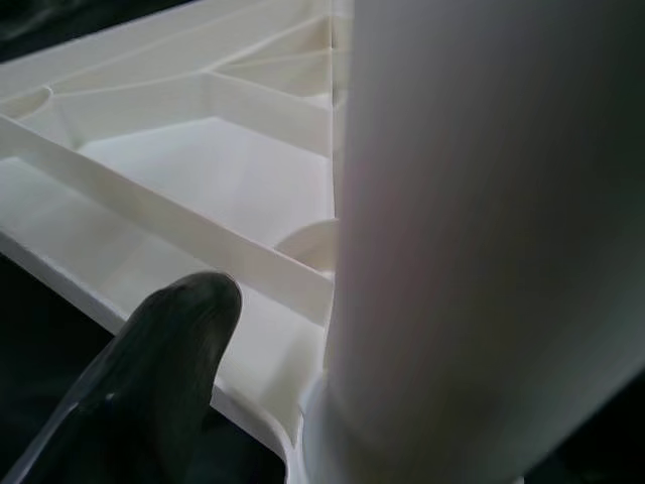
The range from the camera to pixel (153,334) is 0.067 metres.
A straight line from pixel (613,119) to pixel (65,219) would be 0.212 metres long.
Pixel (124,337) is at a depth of 0.067 metres.
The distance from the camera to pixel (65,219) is 0.192 metres.
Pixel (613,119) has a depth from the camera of 0.085 metres.
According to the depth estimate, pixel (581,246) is 0.097 metres from the camera.
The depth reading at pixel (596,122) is 0.086 metres.
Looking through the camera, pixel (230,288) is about 0.089 metres away.
